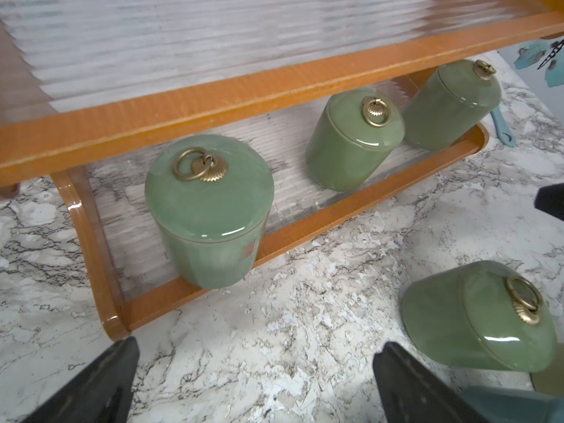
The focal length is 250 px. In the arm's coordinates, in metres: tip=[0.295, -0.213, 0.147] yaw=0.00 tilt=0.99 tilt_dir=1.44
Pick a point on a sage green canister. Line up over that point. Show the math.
Sage green canister: pixel (475, 313)
Spot straight below the gripper: (221, 354)
Error right in the picture ≈ 0.179 m
Error up in the picture ≈ 0.024 m
Picture right, in the arm's axes = (cos(yaw), sin(yaw)) = (cos(0.00), sin(0.00)) = (1.000, 0.000)
Picture up, in the arm's axes = (-sin(yaw), cos(yaw)) = (0.000, 1.000)
Move = error right × picture right + error up × picture up = 0.179 × (1.000, 0.000) + 0.024 × (0.000, 1.000) = (0.179, 0.024) m
New position = tip + move = (0.295, -0.213) + (0.179, 0.024) = (0.474, -0.189) m
Distance to move = √(0.179² + 0.024²) = 0.181 m
Lined up already (within 0.02 m)? 0.181 ≥ 0.02, so no
